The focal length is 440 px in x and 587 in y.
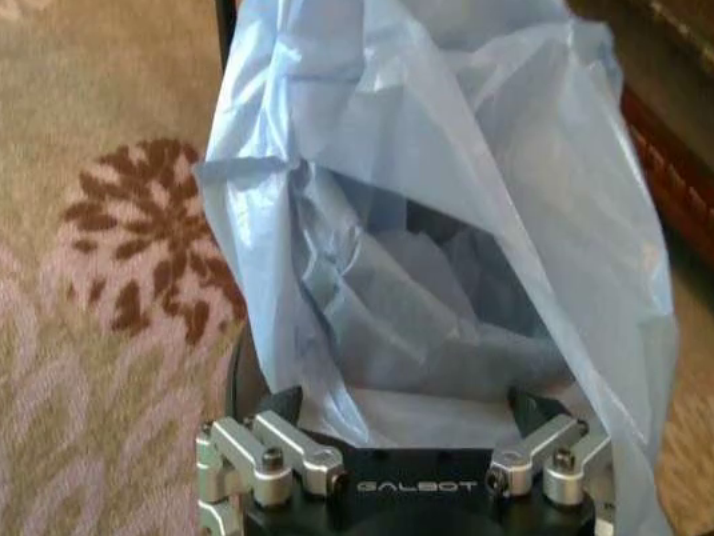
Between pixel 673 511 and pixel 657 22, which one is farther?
pixel 657 22

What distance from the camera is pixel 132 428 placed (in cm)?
36.8

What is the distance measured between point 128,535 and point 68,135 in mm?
331

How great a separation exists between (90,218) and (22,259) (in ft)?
0.205

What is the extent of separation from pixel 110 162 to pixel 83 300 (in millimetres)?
138

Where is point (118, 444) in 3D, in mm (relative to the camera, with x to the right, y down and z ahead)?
(-191, 106, 359)

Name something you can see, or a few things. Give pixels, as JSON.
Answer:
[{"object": "bag", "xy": [445, 224]}]

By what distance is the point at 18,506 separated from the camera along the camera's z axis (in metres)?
0.321

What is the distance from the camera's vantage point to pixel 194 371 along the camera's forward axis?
1.338ft

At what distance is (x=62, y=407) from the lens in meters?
0.358

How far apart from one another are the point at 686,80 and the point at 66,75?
0.837 meters

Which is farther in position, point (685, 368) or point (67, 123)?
point (685, 368)

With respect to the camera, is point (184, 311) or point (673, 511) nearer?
point (184, 311)

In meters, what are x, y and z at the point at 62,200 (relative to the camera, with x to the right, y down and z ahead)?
(-0.292, -0.051, 0.444)

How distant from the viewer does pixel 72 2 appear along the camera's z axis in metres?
0.587

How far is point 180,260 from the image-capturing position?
457mm

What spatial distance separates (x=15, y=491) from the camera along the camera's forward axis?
0.325m

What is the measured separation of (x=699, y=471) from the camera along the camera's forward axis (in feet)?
1.801
